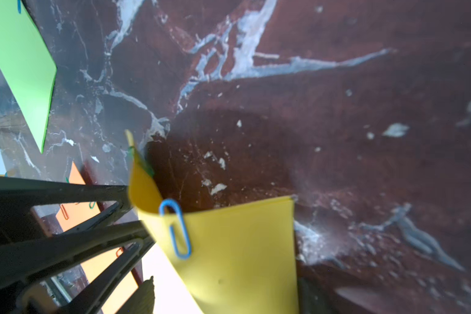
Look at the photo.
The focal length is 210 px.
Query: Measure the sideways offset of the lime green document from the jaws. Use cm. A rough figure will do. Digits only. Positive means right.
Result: -26
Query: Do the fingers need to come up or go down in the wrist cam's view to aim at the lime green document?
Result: up
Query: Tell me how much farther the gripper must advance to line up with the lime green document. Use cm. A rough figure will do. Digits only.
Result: 22
